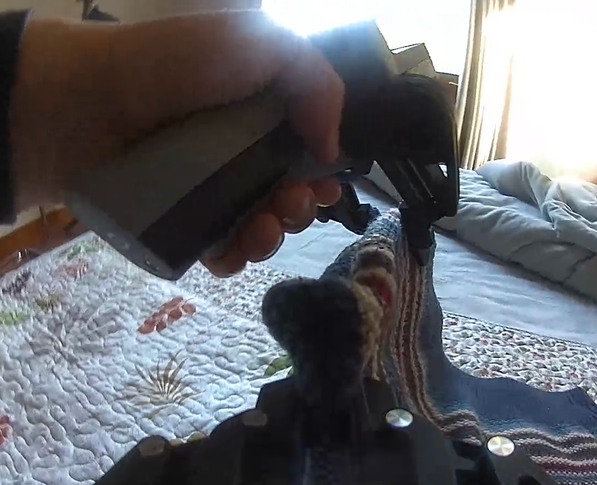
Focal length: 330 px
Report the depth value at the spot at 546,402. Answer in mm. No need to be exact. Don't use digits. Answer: Two hundred sixty-eight millimetres.
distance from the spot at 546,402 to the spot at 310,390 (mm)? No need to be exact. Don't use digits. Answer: Three hundred fifty-nine millimetres.
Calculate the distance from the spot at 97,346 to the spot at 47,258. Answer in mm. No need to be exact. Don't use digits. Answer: Three hundred sixty-five millimetres.
